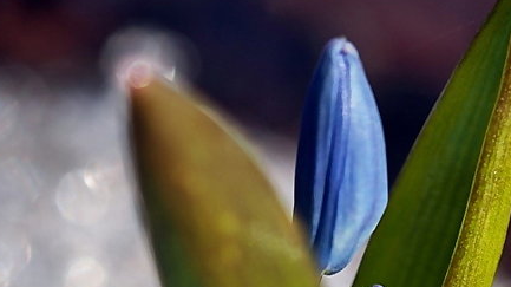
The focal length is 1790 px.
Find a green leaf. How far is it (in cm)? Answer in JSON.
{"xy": [453, 223], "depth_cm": 12.7}
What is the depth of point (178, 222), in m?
0.109
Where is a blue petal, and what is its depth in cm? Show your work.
Location: (340, 158)
Endpoints: (334, 272), (340, 38)
Size in pixels = √((340 - 334)² + (272 - 38)²) = 234 px
Physical size ≈ 1.6 cm
Depth = focal length · physical size / size in pixels = 1790 · 1.6 / 234 = 12.2 cm
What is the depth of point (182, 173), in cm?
10.7
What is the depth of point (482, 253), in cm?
12.4
